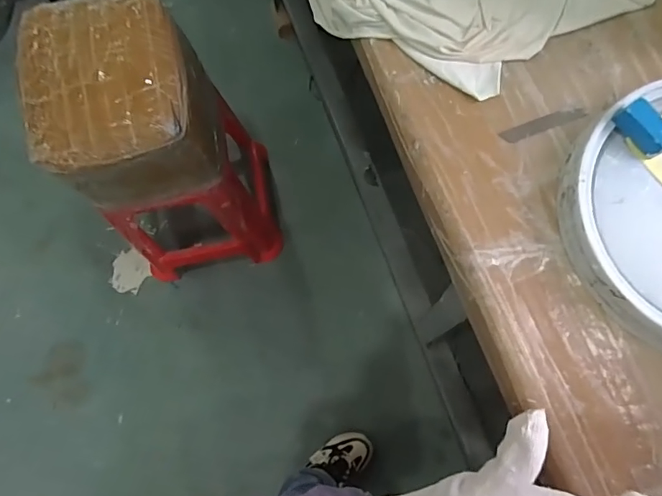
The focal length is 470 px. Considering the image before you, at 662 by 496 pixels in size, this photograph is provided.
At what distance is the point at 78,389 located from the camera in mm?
1376

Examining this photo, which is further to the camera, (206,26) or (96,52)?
(206,26)

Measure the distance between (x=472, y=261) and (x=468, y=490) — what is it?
10.38 inches

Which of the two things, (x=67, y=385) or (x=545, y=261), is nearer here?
(x=545, y=261)

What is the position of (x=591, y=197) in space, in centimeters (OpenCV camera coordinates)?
(26.6, -5.2, 47.5)

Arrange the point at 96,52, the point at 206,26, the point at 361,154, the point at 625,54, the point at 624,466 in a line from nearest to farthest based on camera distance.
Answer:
the point at 624,466 → the point at 625,54 → the point at 96,52 → the point at 361,154 → the point at 206,26

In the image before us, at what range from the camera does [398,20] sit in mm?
557

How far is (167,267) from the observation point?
1.28 m

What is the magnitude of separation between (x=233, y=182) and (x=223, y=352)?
0.51 m

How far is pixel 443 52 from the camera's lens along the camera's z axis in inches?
21.42

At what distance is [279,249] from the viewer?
1.38 meters

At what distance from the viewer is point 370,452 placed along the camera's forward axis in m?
1.13

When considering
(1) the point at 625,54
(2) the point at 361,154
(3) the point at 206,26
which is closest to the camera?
(1) the point at 625,54

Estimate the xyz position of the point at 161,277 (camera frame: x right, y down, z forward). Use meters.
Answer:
(-0.504, 0.089, 1.394)

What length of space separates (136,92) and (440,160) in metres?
0.56

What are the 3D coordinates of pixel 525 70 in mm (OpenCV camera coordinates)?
(226, -206, 547)

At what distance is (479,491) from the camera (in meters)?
0.26

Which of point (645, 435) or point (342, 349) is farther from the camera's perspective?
point (342, 349)

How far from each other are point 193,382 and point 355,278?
54.1 cm

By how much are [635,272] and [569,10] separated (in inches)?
12.78

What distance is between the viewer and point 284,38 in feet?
5.05

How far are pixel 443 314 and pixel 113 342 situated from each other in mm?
1022

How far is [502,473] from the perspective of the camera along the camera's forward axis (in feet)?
0.84
